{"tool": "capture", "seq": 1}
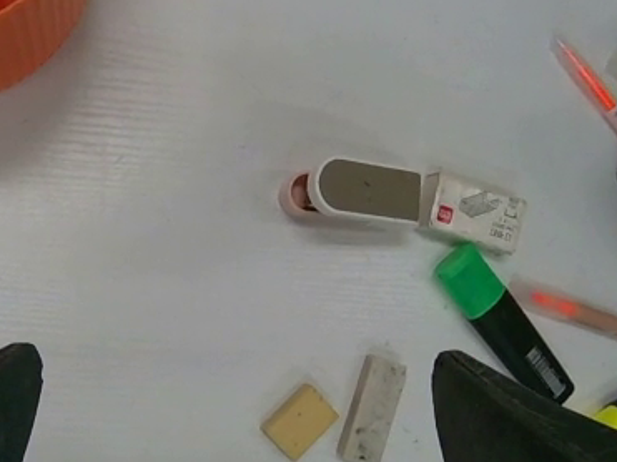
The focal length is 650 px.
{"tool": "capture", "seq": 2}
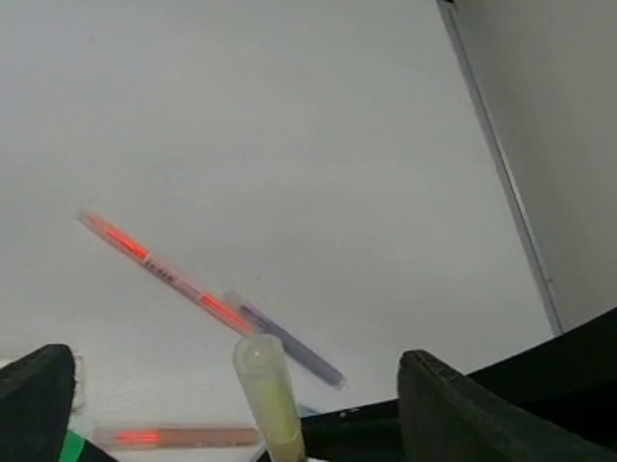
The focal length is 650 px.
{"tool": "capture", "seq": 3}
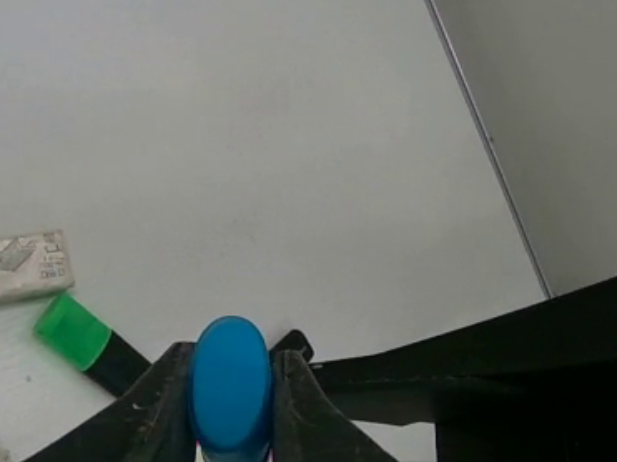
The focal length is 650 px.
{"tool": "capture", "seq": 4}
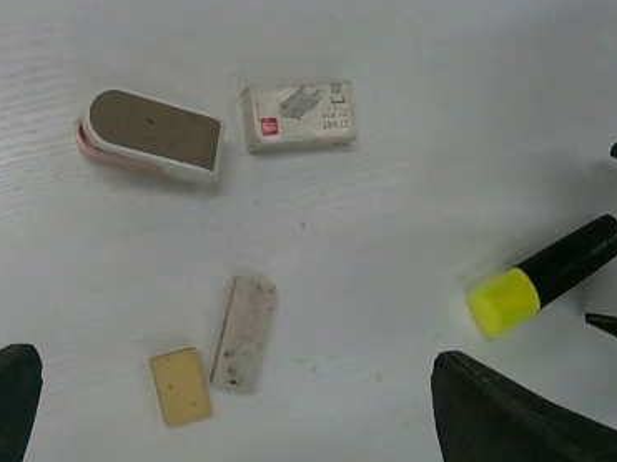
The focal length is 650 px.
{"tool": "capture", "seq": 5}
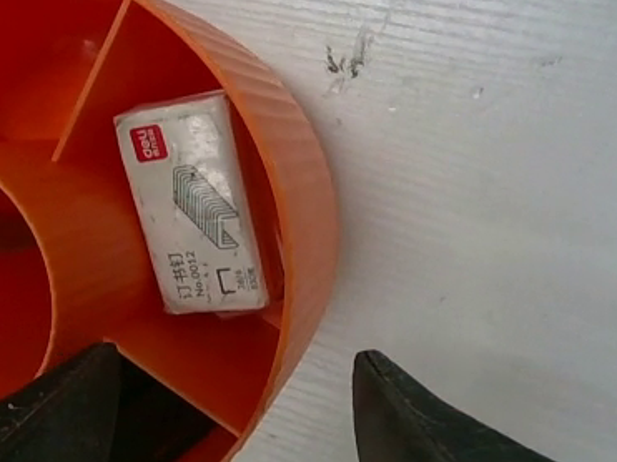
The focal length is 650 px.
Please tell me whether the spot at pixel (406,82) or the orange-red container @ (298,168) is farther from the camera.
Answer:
The spot at pixel (406,82)
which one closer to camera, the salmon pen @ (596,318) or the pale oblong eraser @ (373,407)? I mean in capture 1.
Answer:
The pale oblong eraser
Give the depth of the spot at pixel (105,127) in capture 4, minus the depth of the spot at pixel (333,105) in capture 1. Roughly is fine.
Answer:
-0.07 m
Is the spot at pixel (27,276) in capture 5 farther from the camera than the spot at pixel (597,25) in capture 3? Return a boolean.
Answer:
False
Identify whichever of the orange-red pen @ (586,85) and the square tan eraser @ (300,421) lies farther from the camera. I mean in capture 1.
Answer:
The orange-red pen
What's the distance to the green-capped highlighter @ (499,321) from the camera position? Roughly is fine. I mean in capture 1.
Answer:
0.35 m
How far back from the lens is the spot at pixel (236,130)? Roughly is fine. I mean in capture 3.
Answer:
0.46 m
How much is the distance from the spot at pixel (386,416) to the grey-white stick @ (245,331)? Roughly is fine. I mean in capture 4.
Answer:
0.09 m
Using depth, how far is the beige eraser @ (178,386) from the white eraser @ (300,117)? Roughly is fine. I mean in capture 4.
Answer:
0.14 m
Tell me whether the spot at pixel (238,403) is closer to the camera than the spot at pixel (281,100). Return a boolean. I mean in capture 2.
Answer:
True
